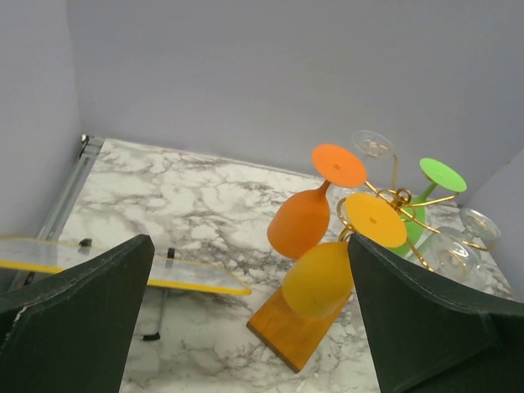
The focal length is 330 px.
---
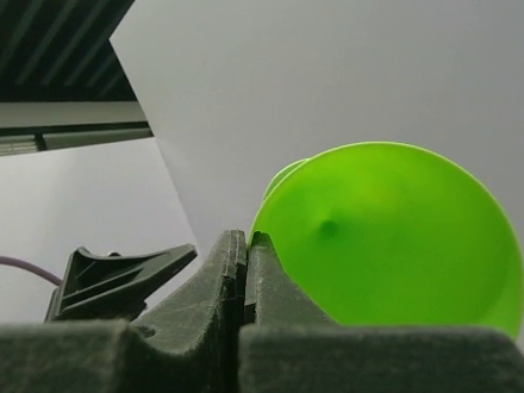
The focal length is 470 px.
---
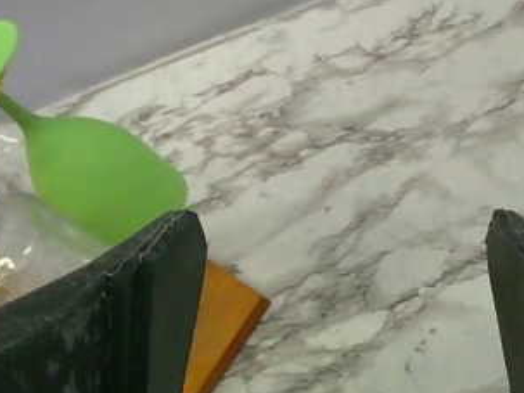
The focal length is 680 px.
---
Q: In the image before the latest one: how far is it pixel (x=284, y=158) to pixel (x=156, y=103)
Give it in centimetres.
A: about 38 cm
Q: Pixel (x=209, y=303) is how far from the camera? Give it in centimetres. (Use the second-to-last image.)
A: about 9 cm
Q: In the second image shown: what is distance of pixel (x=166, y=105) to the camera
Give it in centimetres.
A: about 102 cm
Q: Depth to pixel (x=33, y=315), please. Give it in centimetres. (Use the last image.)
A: about 10 cm
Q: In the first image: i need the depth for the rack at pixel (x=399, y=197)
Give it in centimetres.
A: about 42 cm
